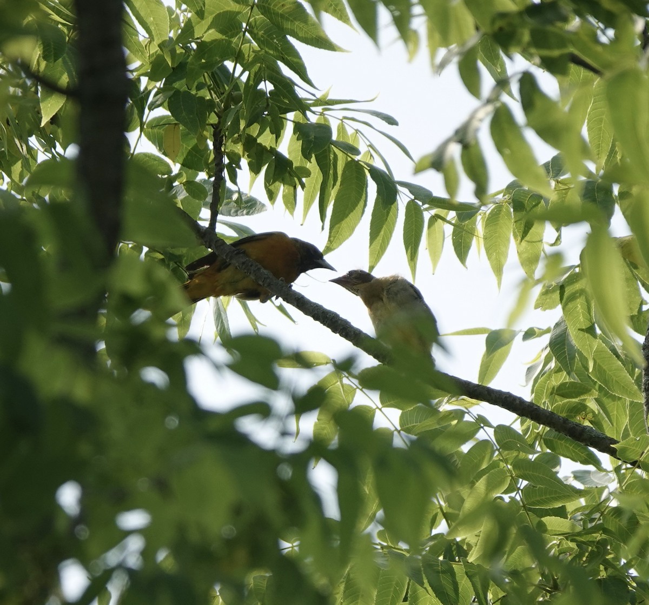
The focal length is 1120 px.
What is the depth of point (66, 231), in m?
0.633
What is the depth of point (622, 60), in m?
0.743
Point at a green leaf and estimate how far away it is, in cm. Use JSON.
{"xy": [610, 286], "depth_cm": 71.5}
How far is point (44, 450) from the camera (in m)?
0.628
